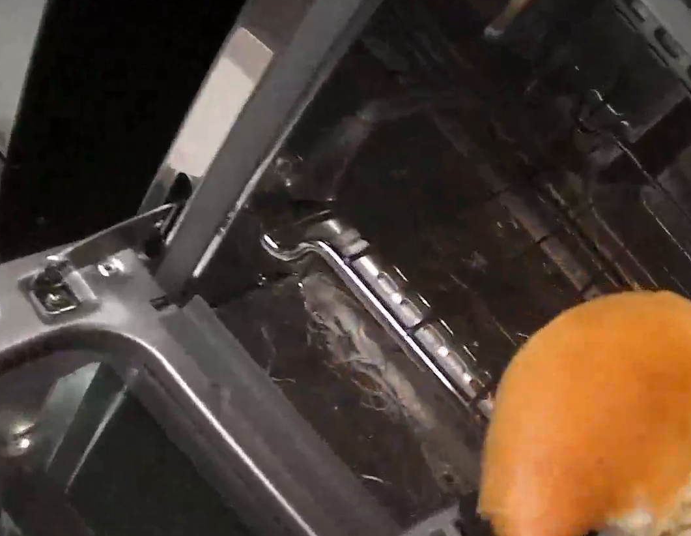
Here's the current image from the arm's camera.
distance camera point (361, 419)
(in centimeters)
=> 24.0 centimeters
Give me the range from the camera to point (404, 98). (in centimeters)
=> 19.1 centimeters
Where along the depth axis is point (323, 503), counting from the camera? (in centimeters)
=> 18.4 centimeters
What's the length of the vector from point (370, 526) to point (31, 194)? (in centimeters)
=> 16.0 centimeters
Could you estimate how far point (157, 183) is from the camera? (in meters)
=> 0.205 meters
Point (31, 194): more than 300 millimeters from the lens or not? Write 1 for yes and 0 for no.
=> 0
